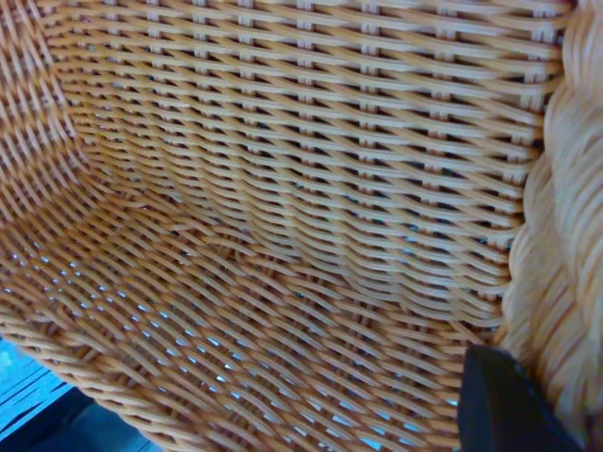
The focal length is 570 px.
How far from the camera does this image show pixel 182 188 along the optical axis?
0.301 metres

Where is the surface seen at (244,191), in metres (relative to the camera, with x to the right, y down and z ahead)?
(-0.025, -0.019, 0.274)

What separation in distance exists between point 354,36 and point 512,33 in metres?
0.054

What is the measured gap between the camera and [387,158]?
220 mm

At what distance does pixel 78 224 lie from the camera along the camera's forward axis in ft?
0.994

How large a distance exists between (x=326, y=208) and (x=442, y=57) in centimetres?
8.3

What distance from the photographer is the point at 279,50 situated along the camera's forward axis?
0.229 metres

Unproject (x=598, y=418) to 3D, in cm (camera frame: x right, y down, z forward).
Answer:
(5.5, 3.4, 10.5)

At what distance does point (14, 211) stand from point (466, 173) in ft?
0.762

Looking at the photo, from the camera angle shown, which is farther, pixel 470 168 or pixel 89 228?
pixel 89 228

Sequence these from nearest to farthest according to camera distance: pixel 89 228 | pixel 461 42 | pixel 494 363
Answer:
pixel 494 363 → pixel 461 42 → pixel 89 228

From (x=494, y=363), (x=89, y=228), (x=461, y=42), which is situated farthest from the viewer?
(x=89, y=228)

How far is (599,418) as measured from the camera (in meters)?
0.105

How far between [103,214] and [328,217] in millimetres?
132

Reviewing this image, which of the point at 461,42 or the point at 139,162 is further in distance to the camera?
the point at 139,162

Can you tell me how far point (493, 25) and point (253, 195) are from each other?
12.9 cm

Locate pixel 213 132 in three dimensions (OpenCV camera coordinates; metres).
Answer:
(-0.039, -0.047, 0.272)

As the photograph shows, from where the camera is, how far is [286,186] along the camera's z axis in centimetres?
25.6

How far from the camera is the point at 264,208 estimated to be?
0.268 meters

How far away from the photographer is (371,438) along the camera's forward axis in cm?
20.1

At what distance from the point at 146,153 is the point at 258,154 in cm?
8.0

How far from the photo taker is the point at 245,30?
0.781 feet

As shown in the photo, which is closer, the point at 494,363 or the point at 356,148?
the point at 494,363
